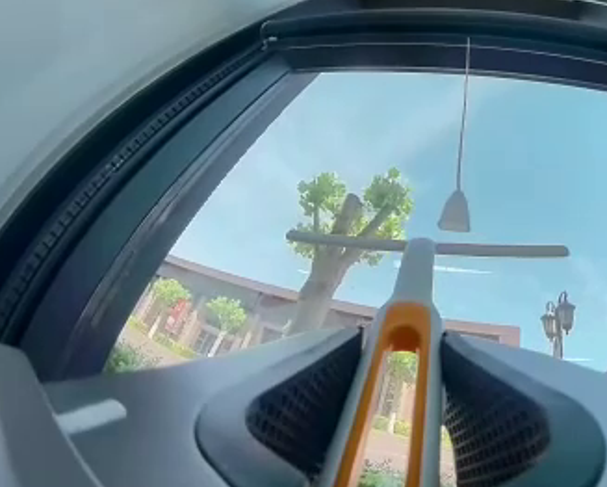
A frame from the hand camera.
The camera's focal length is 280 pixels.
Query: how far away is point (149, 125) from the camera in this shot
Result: 37.2 centimetres.
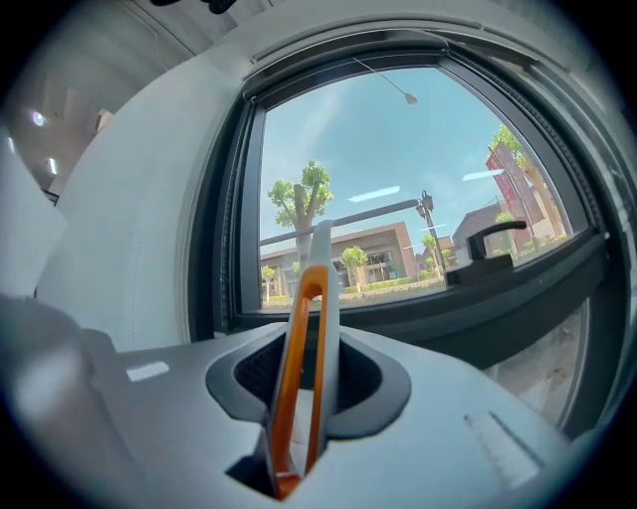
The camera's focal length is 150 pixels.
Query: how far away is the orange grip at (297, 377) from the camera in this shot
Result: 7.5 centimetres.
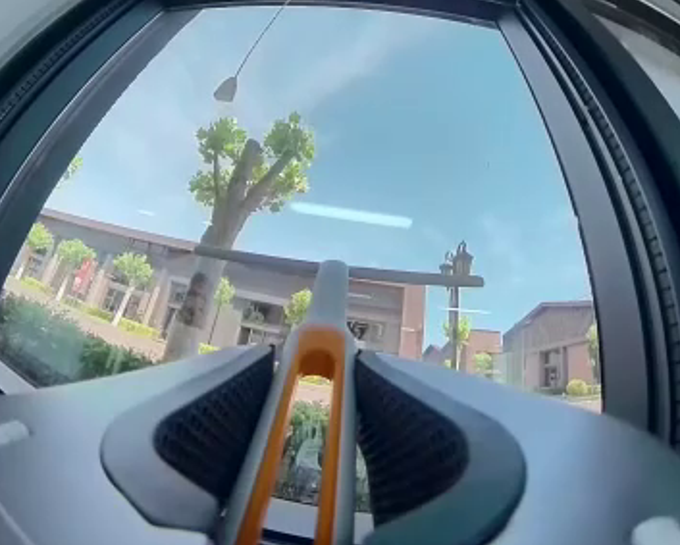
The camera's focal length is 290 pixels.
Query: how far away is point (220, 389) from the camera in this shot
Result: 7.6 centimetres.
